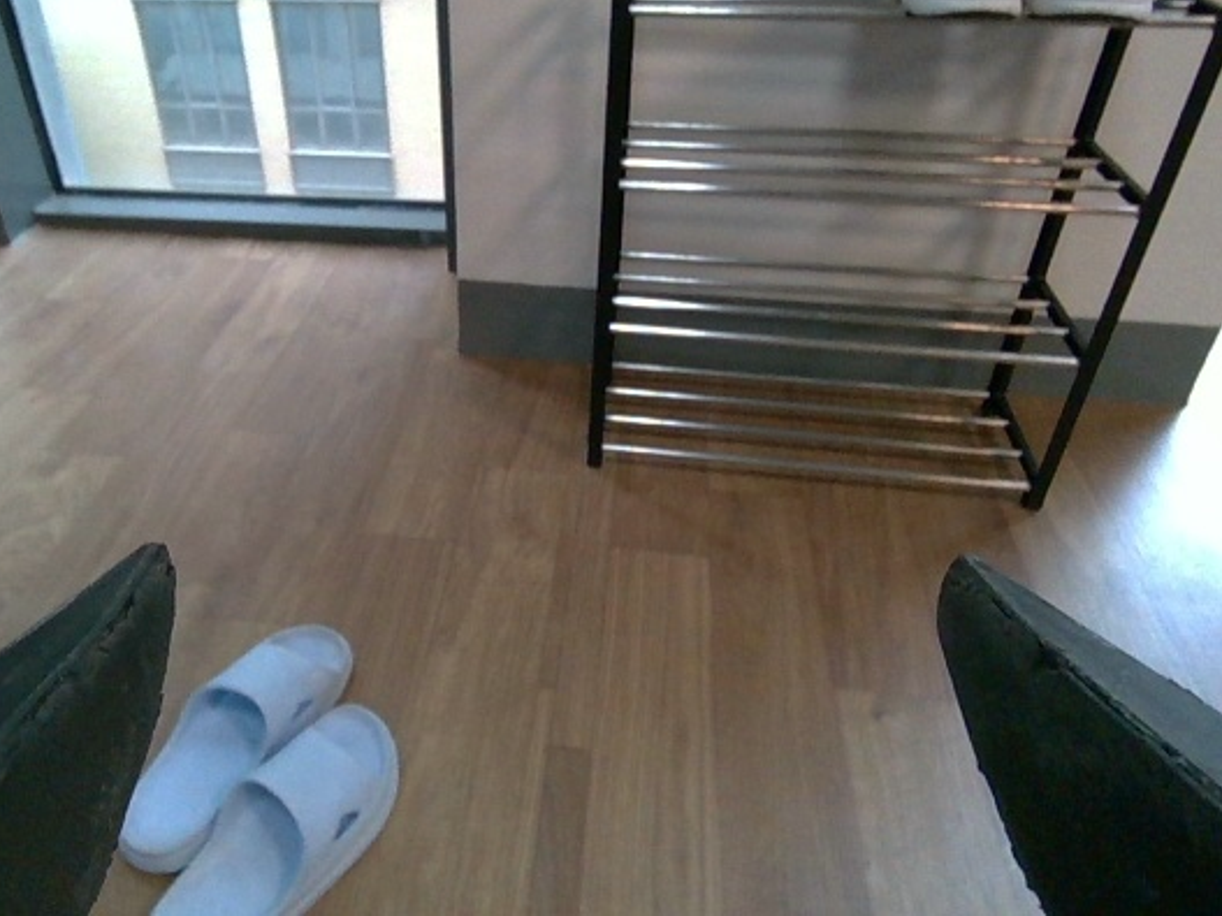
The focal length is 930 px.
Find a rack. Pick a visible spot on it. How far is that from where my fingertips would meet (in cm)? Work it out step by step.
Where the fingertips would meet: pixel (555, 577), depth: about 10.0 cm
Rack: pixel (710, 411), depth: about 113.7 cm
Ahead = object depth - fingertip depth = 113.7 - 10.0 = 103.7 cm
Right of the fingertips: about 27.2 cm
Down from the fingertips: about 2.8 cm
Distance = sqrt(ahead^2 + right^2 + down^2) = sqrt(103.7^2 + 27.2^2 + 2.8^2) = 107.2 cm
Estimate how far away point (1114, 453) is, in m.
1.055
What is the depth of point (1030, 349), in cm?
112.2
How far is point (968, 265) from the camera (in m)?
1.093
